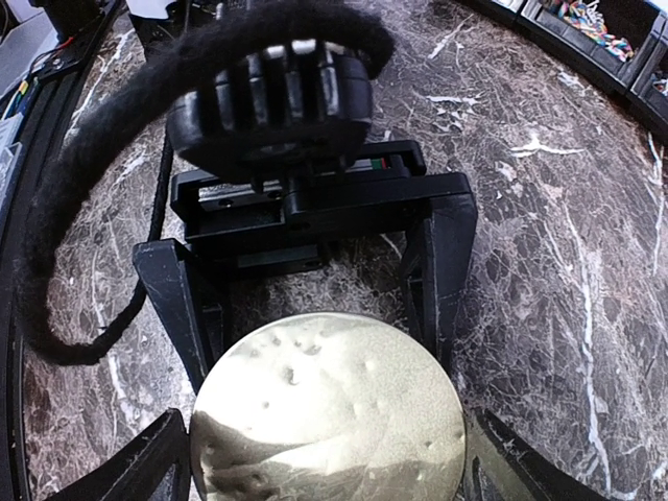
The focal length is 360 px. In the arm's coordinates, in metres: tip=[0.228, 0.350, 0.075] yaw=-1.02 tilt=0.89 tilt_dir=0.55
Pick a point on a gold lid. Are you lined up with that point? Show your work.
Gold lid: at (326, 406)
Spot straight below the gripper: (325, 432)
Gap right in the image ≈ 0.000 m
Gap up in the image ≈ 0.007 m
Image right, in the arm's axes = (cos(yaw), sin(yaw)) = (cos(-1.02), sin(-1.02)) = (0.523, -0.852)
Image up, in the arm's axes = (-sin(yaw), cos(yaw)) = (0.852, 0.523)
Move = gap right × image right + gap up × image up = 0.000 × (0.523, -0.852) + 0.007 × (0.852, 0.523) = (0.006, 0.004) m
Target = tip + move = (0.228, 0.350) + (0.006, 0.004) = (0.234, 0.354) m
Length of the move = √(0.006² + 0.004²) = 0.007 m
Lined up (within 0.02 m)? 0.007 < 0.02, so yes
